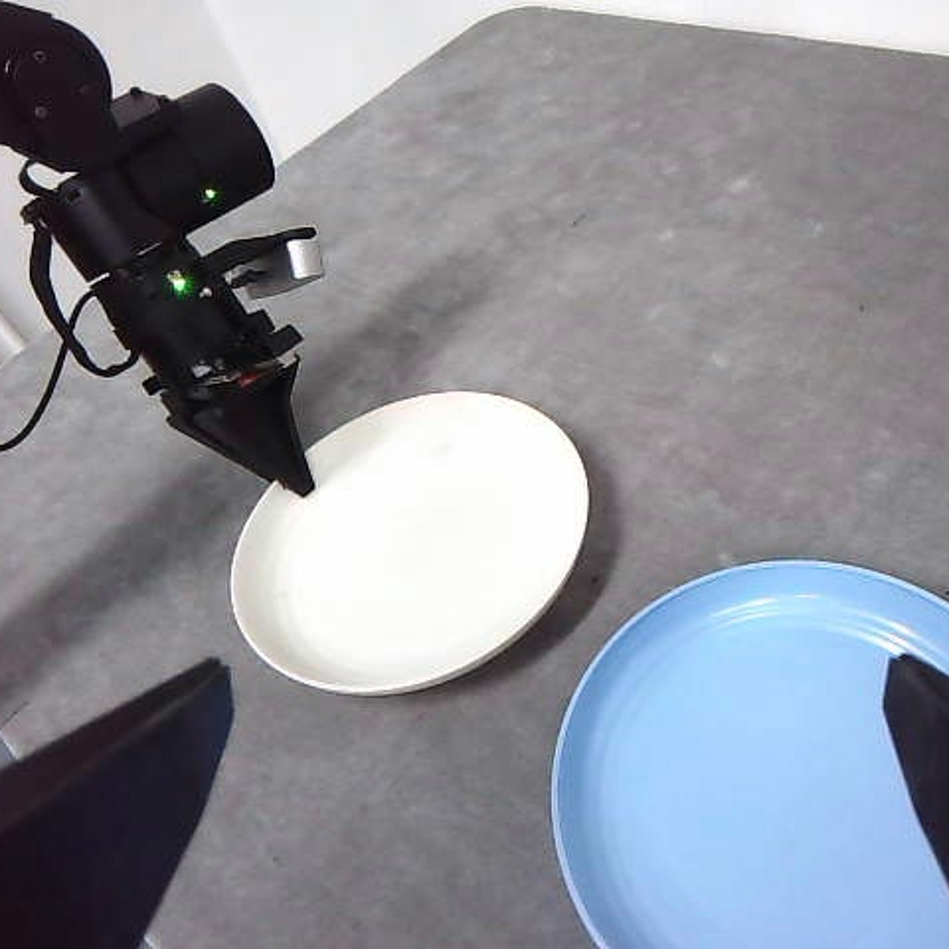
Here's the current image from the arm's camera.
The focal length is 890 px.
### If the camera had to dodge the blue plate at (732, 805), which way should it dodge, left or right?
Left.

### Bucketing x into two bins where bin 0 is the left half, which does the part of the blue plate at (732, 805) fall in, column 0 or column 1?
Column 1.

